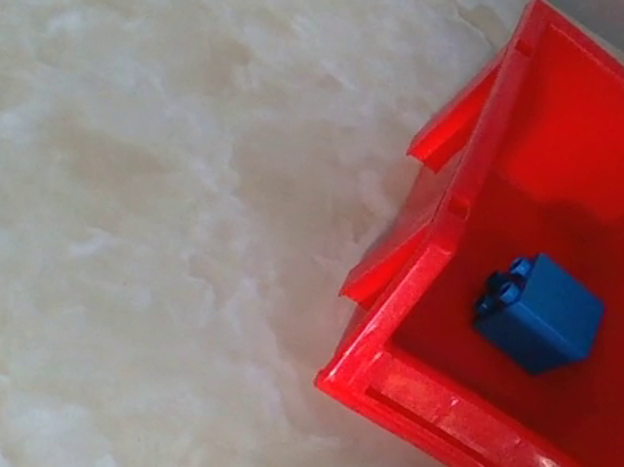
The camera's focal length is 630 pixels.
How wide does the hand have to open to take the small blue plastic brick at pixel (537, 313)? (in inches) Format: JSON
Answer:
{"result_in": 2.1}
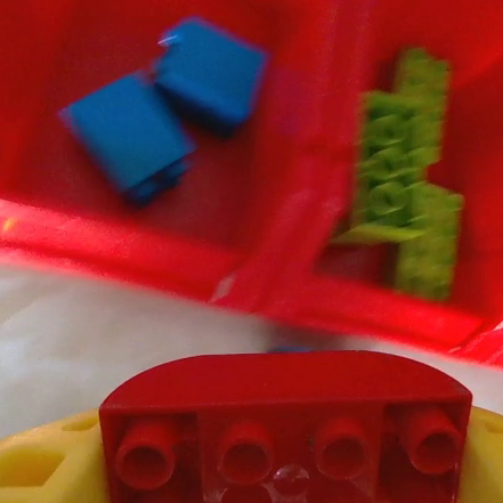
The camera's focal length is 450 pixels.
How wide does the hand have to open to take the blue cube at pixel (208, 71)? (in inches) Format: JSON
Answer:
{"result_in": 1.6}
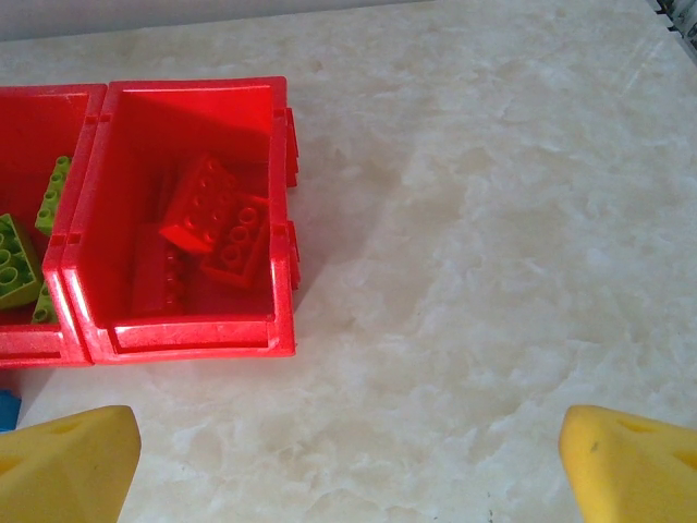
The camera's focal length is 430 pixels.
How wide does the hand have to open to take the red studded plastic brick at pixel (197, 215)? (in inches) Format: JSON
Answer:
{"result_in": 1.5}
